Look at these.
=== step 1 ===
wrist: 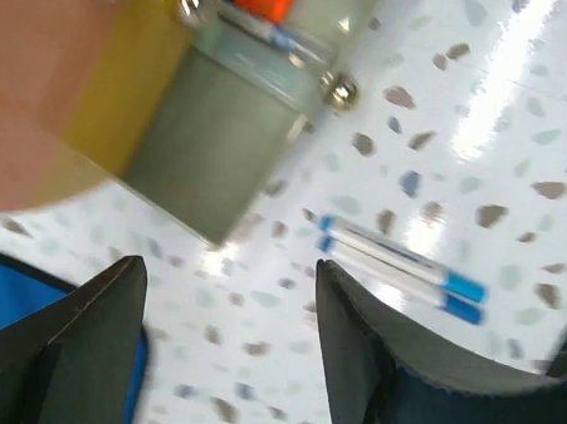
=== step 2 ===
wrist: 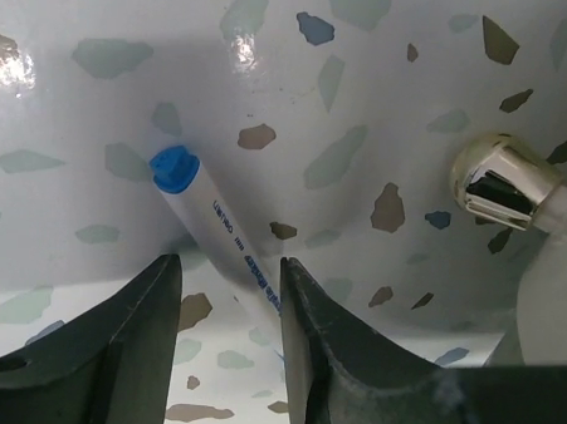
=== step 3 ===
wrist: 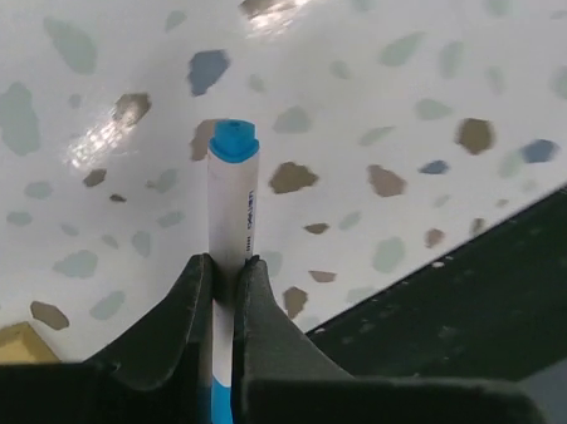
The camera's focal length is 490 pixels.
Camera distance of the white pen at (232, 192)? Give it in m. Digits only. 0.12
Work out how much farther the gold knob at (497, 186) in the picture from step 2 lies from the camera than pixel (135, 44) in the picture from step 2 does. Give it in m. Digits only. 0.03
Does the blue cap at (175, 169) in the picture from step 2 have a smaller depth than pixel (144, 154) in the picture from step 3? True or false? true
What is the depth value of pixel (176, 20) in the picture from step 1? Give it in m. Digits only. 0.21
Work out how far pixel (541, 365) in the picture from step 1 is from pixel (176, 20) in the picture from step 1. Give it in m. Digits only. 0.34
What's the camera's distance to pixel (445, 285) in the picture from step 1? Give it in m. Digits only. 0.35
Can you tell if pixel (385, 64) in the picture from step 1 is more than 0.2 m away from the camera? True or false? true
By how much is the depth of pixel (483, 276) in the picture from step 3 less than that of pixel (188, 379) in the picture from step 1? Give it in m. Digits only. 0.16
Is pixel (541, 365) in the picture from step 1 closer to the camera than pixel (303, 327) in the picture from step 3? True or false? false
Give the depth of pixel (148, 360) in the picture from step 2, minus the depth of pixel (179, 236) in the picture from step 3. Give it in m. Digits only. -0.11
